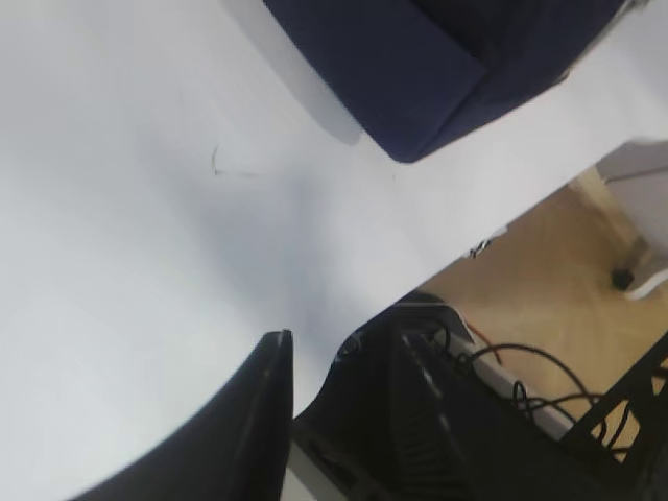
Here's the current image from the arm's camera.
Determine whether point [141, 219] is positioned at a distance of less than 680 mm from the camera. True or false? true
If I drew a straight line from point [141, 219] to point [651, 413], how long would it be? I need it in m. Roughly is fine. ~0.53 m
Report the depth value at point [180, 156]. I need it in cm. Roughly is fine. ~35 cm
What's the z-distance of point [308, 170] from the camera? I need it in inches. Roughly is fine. ~15 in
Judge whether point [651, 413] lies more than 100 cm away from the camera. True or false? false
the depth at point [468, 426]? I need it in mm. ~78 mm
